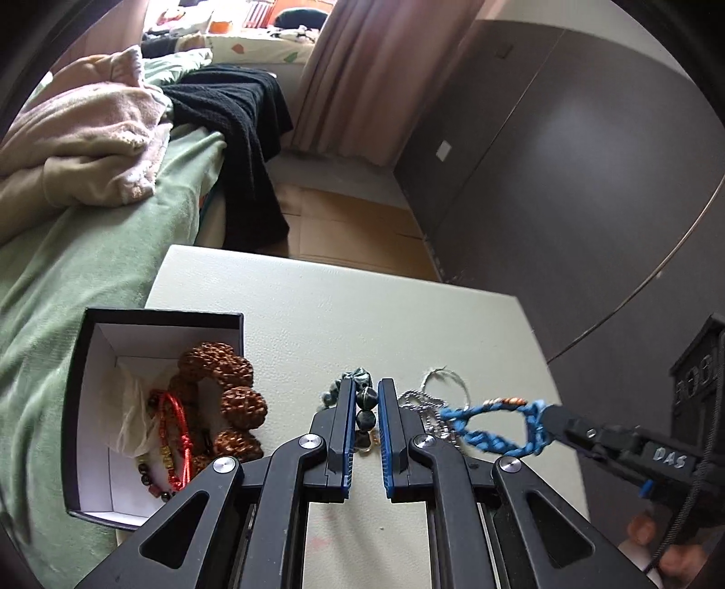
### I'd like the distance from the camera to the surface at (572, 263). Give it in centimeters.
Approx. 56.5 cm.

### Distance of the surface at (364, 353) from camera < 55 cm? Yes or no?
Yes.

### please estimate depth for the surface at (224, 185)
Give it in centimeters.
Approx. 51.8 cm.

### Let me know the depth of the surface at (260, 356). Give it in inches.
Approx. 7.6 in.

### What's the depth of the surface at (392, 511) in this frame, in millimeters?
Approx. 159 mm.

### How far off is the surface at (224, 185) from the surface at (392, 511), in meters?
Approx. 0.650 m.

